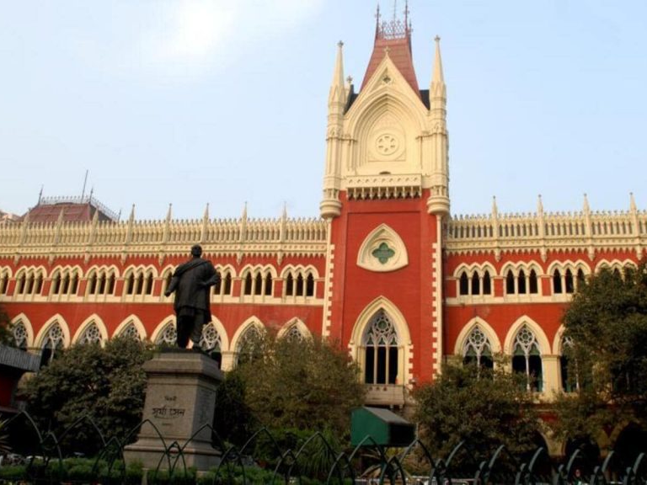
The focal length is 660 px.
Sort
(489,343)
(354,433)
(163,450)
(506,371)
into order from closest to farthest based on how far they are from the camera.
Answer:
1. (163,450)
2. (354,433)
3. (506,371)
4. (489,343)

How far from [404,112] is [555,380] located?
53.2 ft

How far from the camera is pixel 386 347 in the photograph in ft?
106

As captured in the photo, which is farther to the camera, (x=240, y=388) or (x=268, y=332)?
(x=268, y=332)

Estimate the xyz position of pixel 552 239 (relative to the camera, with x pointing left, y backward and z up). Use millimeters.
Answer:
(-11450, -32746, 150)

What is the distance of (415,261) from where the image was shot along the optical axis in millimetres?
32882

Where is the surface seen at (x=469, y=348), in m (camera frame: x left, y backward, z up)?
(-7.13, -32.07, -5.15)

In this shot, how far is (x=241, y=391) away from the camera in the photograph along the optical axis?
2574cm

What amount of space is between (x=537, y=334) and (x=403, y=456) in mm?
25747

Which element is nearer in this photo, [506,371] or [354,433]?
[354,433]

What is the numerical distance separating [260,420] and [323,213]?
1276 centimetres

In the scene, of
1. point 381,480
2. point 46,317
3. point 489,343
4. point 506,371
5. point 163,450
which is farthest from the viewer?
point 46,317

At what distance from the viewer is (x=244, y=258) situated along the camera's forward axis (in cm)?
3646

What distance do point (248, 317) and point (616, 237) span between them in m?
19.0

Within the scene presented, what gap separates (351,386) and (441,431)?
168 inches

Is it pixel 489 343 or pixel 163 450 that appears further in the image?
pixel 489 343

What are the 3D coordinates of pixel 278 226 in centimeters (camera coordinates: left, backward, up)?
(247, -3678, 86)

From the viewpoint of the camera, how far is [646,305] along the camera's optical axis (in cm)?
2447

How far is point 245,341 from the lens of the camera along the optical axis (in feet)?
110

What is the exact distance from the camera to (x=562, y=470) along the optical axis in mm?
7539

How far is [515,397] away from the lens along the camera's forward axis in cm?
2490

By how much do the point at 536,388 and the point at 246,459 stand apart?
15.1m

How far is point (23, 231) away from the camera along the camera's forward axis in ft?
133
